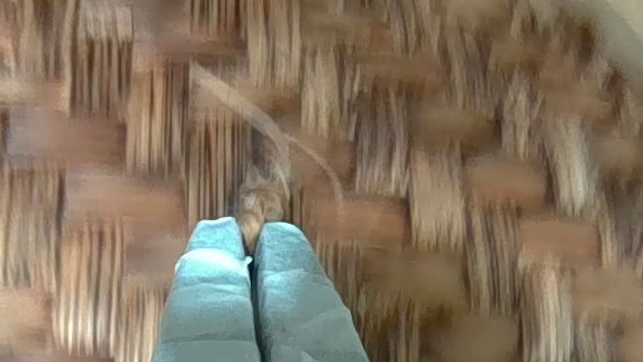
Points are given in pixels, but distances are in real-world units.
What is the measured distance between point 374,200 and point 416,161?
1.5 cm

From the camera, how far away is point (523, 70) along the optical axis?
0.199 m

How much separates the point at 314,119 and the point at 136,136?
42 mm

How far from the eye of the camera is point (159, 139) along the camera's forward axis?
0.530 feet

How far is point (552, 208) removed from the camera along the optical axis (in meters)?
0.187

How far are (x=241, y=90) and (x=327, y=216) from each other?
36 millimetres

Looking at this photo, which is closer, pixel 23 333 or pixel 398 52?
pixel 23 333

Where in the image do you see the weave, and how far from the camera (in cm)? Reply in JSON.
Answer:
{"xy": [474, 304], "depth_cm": 17.0}

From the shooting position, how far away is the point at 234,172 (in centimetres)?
16.4

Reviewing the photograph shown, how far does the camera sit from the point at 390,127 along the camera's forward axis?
18.1cm

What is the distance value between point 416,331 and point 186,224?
5.6 centimetres

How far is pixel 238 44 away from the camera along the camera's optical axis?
177mm

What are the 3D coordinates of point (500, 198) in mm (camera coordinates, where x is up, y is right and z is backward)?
(-5, 41, -183)

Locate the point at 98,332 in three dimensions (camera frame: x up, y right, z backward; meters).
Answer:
(-0.031, -0.045, -0.141)

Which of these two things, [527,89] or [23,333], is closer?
[23,333]

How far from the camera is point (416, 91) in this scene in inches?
7.35

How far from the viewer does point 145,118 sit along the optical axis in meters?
0.163
